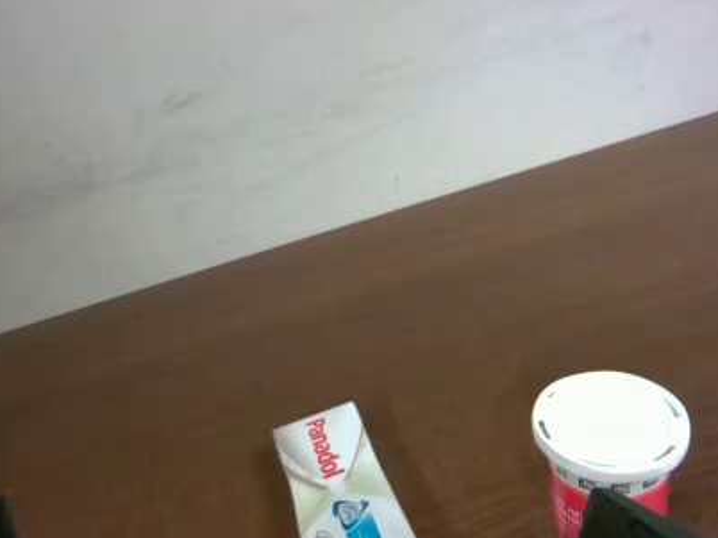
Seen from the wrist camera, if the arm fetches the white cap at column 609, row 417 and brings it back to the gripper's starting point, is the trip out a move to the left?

No

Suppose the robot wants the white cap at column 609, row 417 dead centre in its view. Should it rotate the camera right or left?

Right

